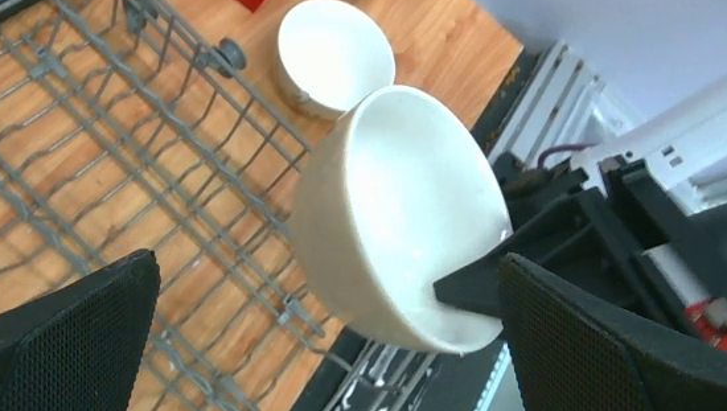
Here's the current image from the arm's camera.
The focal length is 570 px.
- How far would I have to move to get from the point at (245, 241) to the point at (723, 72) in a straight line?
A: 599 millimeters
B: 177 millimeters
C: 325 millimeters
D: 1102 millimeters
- A
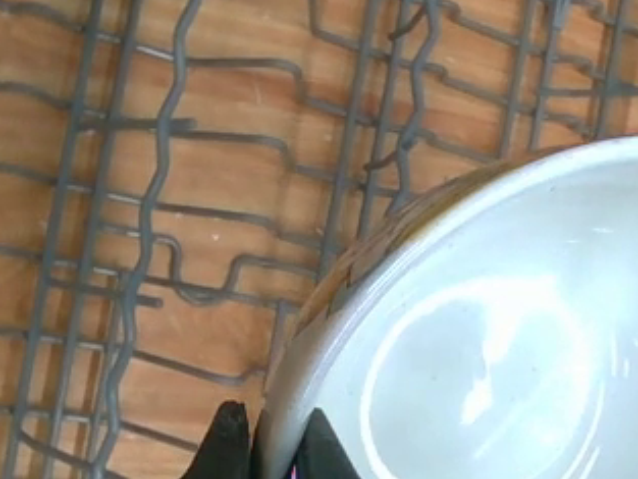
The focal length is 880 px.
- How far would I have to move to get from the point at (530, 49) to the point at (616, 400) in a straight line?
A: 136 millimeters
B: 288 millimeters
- B
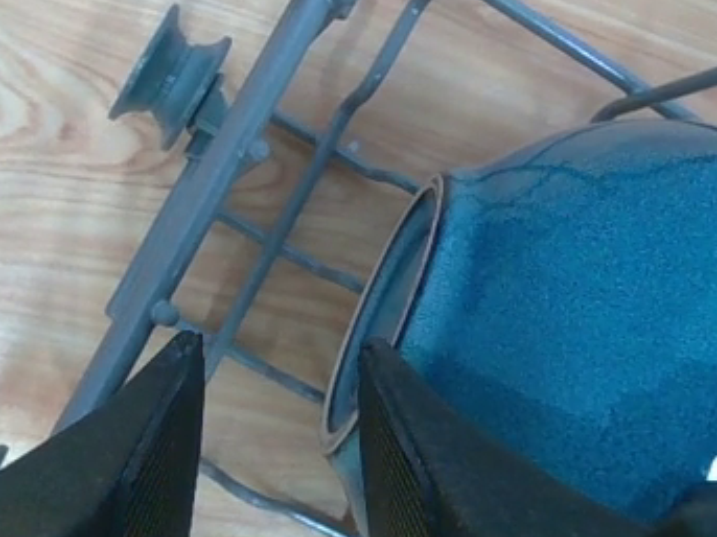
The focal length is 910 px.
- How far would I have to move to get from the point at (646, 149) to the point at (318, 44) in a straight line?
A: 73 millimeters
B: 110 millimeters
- B
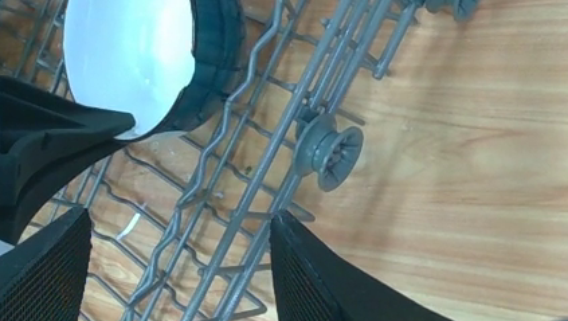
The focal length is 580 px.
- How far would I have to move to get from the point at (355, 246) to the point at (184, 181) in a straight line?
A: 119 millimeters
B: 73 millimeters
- A
